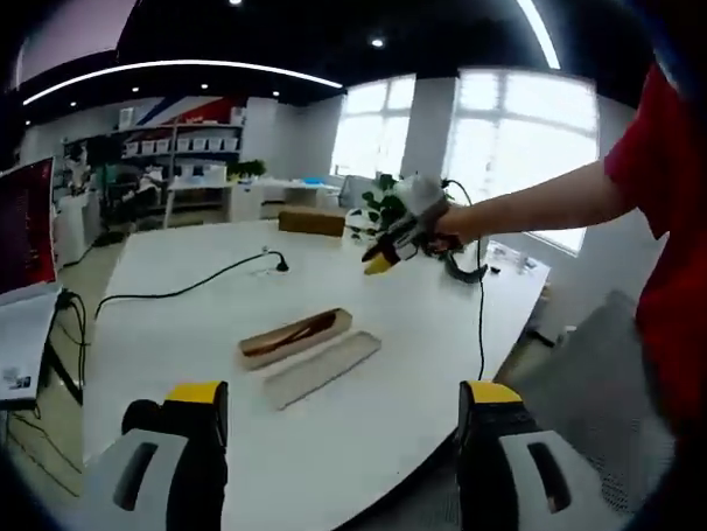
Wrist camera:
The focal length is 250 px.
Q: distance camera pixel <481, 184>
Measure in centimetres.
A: 230.8
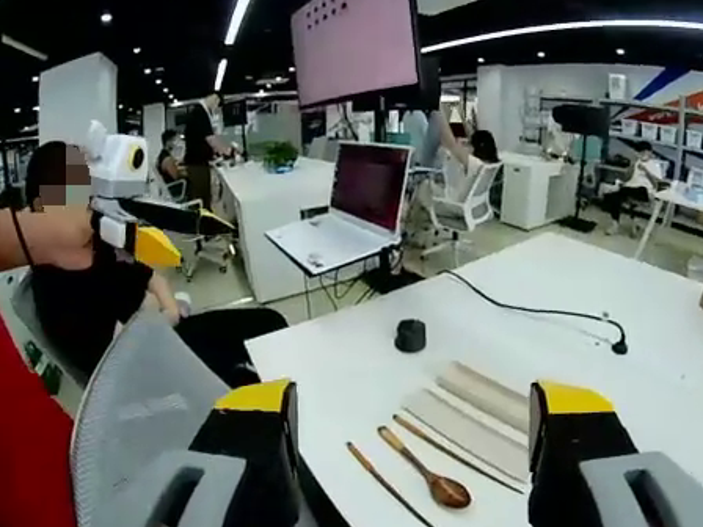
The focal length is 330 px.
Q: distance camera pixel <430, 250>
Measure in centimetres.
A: 276.5
